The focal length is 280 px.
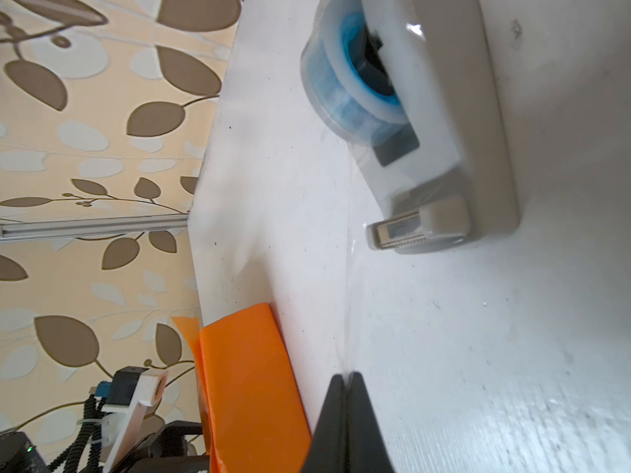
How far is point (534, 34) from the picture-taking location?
0.091 metres

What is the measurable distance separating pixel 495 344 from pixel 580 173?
2.92 inches

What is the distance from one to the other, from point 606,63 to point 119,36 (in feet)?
1.601

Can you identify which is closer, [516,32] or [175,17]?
[516,32]

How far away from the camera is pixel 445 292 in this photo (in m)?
0.136

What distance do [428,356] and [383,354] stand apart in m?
0.037

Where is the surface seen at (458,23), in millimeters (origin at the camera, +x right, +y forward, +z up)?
(55, 97, 75)

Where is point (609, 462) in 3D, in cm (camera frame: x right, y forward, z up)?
(10.3, 8.6, -7.5)

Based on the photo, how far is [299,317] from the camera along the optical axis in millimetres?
282

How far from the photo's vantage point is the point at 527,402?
10.7cm

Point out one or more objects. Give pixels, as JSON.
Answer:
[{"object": "clear tape strip", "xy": [348, 281]}]

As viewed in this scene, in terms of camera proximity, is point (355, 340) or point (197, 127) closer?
point (355, 340)

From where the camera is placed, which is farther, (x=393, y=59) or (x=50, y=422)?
(x=50, y=422)

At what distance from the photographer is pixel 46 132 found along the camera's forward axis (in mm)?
497

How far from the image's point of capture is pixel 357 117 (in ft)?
0.327

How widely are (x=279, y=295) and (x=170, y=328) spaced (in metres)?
0.647

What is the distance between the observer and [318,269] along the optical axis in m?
0.240

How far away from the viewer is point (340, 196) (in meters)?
0.203
